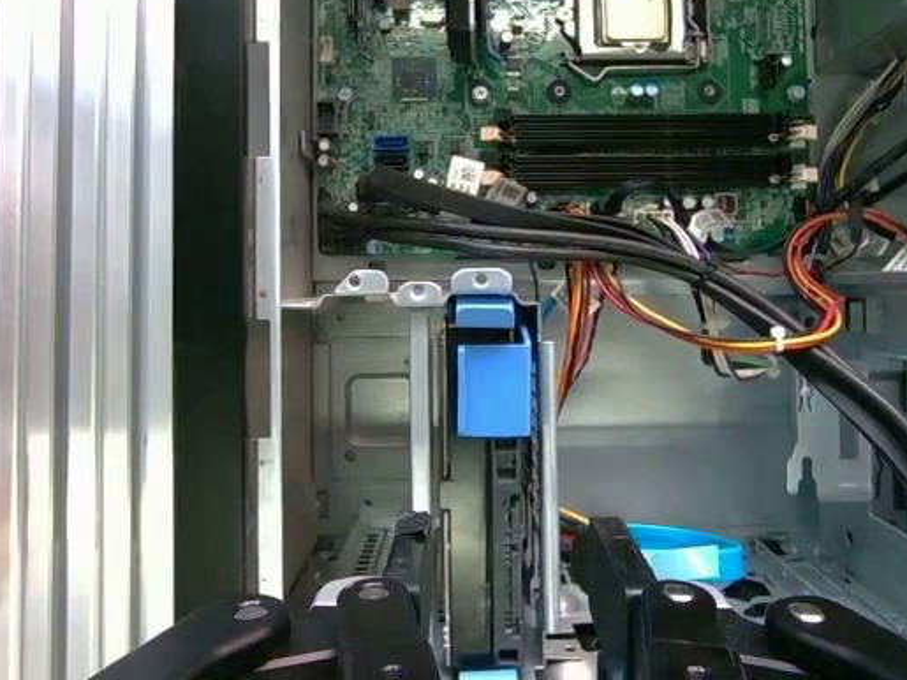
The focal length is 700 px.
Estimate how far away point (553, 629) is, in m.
0.206
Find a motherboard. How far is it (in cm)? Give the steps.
Position in the image: (560, 18)
Edges: (314, 42), (805, 42)
Size in pixels = 805 - 314 = 491 px
Actual size ~ 24.4 cm
Distance = focal length * actual size / size in pixels = 700 * 24.4 / 491 = 34.8 cm
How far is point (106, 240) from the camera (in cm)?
35.6
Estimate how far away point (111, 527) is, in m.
0.352
